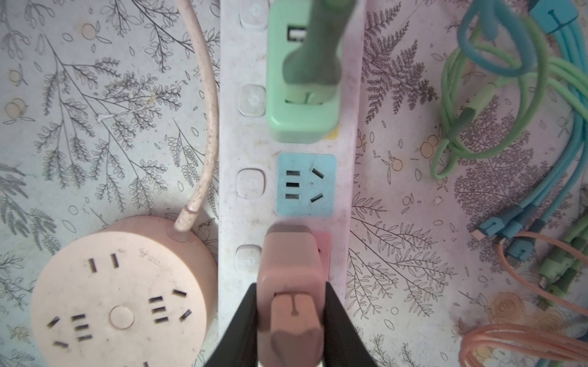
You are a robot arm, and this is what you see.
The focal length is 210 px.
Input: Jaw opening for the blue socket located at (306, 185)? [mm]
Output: 34 millimeters
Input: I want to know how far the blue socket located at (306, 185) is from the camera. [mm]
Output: 118 millimeters
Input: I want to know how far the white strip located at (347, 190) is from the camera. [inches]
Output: 4.7 inches
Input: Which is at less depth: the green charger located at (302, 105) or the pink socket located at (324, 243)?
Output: The green charger
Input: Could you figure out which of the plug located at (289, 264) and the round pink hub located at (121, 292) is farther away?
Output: The round pink hub
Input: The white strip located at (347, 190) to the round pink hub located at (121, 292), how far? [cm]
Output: 14.3 centimeters
